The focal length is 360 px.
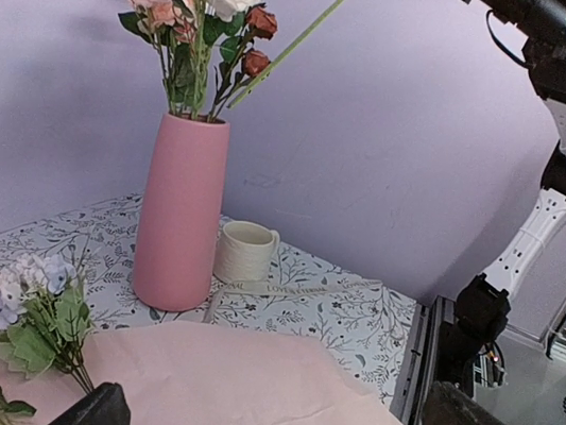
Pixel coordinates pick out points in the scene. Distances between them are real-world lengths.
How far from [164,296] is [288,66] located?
1.860 ft

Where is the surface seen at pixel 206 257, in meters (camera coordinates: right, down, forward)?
(-0.105, 0.062, 0.487)

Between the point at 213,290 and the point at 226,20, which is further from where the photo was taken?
the point at 213,290

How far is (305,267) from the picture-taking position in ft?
2.387

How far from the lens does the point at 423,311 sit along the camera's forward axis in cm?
67.5

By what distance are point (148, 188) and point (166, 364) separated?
225mm

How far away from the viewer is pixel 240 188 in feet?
2.976

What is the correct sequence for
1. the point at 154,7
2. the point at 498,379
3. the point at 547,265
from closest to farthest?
the point at 154,7 → the point at 498,379 → the point at 547,265

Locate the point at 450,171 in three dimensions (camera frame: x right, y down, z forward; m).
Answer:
(0.341, -0.085, 0.681)

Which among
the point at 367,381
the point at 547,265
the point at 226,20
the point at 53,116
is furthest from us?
the point at 547,265

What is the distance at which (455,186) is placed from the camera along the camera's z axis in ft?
2.242

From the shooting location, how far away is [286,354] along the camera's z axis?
46.9 centimetres

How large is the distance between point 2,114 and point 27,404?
1.516ft

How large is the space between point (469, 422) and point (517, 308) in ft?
2.584

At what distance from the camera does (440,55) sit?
63.1 cm

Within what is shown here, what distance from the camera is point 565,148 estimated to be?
438mm

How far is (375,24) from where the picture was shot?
0.669 metres

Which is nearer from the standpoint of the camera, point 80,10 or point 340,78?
point 80,10

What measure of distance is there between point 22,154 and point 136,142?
0.970 feet

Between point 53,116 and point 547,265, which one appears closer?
point 53,116

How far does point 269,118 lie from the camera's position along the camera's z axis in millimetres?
827

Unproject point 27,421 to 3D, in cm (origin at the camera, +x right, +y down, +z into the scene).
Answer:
(-25.8, 20.9, 25.8)

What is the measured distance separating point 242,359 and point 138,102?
1.988 feet
